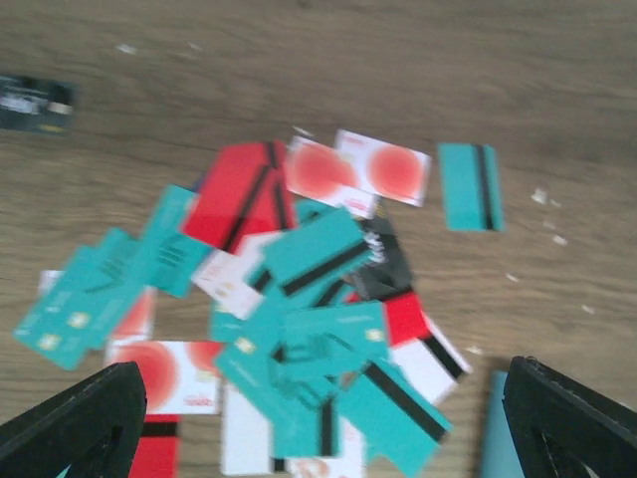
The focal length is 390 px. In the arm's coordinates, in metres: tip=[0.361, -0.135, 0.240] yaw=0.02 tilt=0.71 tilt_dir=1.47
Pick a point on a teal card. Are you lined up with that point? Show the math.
Teal card: pixel (396, 420)
Spot straight below the gripper: (297, 360)
Gap right in the picture ≈ 0.080 m
Gap up in the picture ≈ -0.048 m
Picture right, in the arm's axes = (cos(yaw), sin(yaw)) = (cos(0.02), sin(0.02)) = (1.000, 0.020)
Picture up, in the arm's axes = (-sin(yaw), cos(yaw)) = (-0.020, 1.000)
Move = gap right × picture right + gap up × picture up = 0.080 × (1.000, 0.020) + (-0.048) × (-0.020, 1.000) = (0.081, -0.046) m
Target = tip + move = (0.361, -0.135) + (0.081, -0.046) = (0.442, -0.181) m
Distance to move = √(0.081² + (-0.046)²) = 0.093 m
Lined up (within 0.02 m)? 0.093 ≥ 0.02, so no
